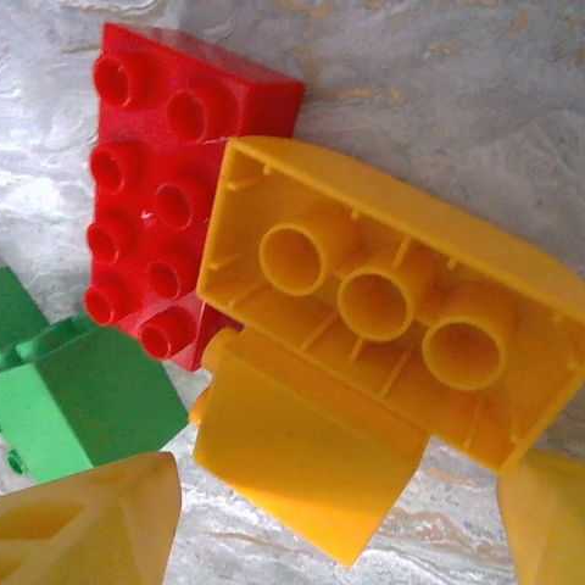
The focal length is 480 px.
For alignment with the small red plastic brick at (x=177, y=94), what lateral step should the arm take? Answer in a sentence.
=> The left-right offset of the small red plastic brick at (x=177, y=94) with respect to the end effector is 2.7 centimeters left.
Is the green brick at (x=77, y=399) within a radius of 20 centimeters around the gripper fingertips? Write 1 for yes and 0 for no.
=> 1
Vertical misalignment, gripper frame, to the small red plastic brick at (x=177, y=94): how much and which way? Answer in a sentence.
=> In the eye-in-hand camera, the up/down gap between the gripper's aim and the small red plastic brick at (x=177, y=94) is 6.8 centimeters up.
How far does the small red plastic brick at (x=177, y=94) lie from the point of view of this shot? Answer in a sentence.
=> The depth of the small red plastic brick at (x=177, y=94) is 7.7 centimeters.
